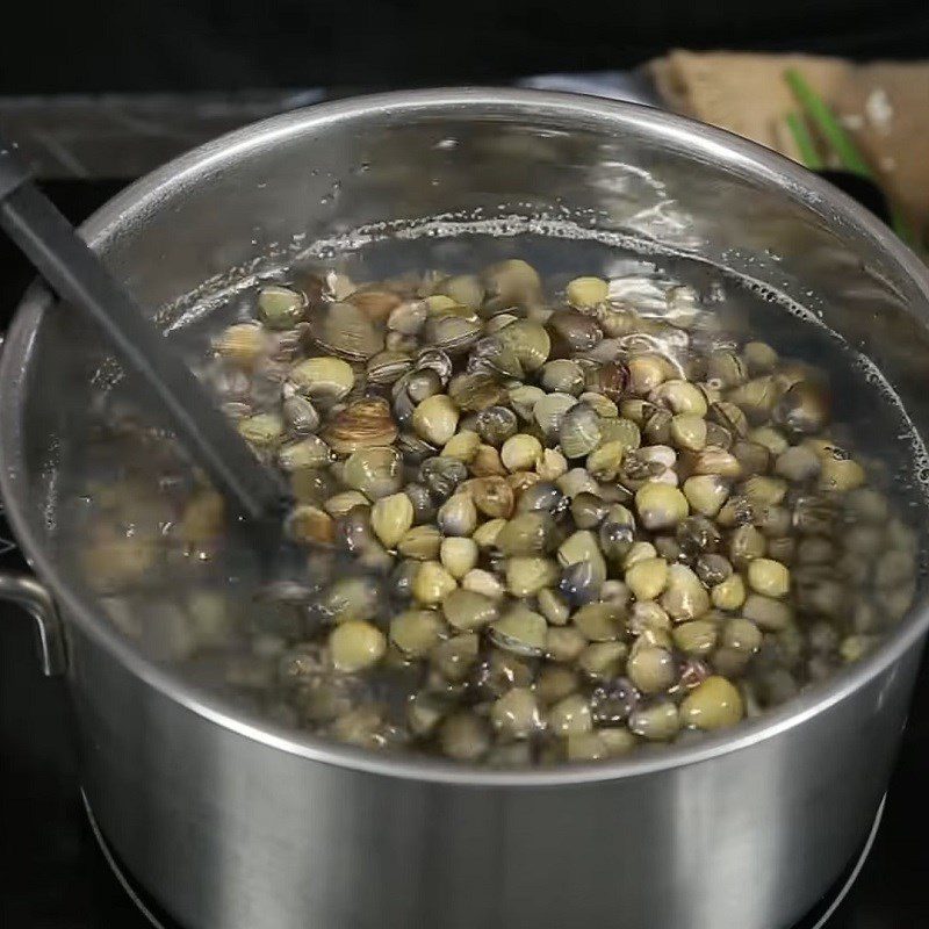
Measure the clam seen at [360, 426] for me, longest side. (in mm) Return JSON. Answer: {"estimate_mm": 20}
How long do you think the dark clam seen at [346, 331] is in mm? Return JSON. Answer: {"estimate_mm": 23}
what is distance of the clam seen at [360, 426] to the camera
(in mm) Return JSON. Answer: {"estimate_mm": 693}
